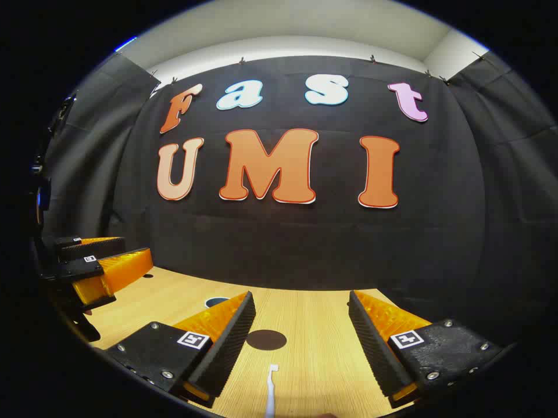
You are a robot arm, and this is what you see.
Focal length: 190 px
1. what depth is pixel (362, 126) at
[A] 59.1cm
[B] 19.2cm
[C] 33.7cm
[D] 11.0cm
A
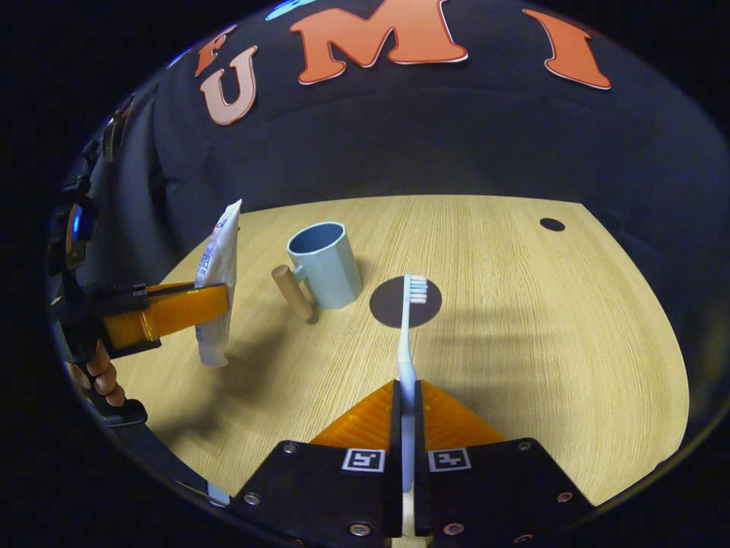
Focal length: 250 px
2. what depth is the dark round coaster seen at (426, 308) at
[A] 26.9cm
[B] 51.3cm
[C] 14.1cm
A
